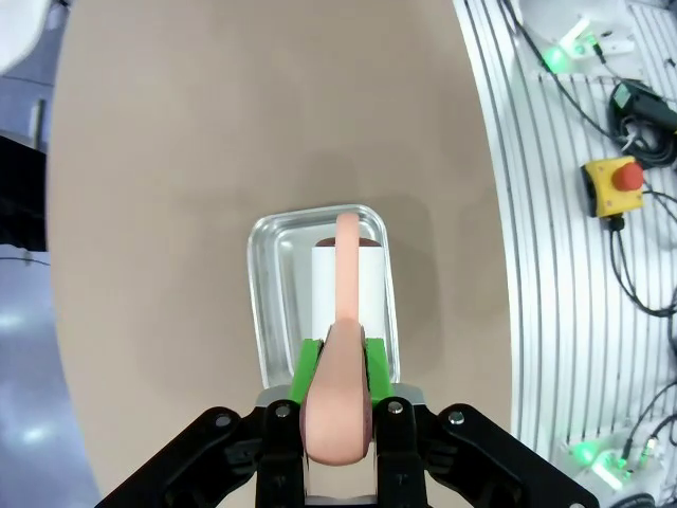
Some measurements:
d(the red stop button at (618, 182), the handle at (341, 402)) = 50.1 centimeters.
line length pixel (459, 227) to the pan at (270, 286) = 19.6 centimeters.
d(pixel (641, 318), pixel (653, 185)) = 21.6 centimeters.
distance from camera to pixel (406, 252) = 38.2 centimeters.
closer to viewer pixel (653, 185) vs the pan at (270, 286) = The pan at (270, 286).
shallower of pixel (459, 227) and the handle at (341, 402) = The handle at (341, 402).
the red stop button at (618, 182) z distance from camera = 41.1 centimeters.
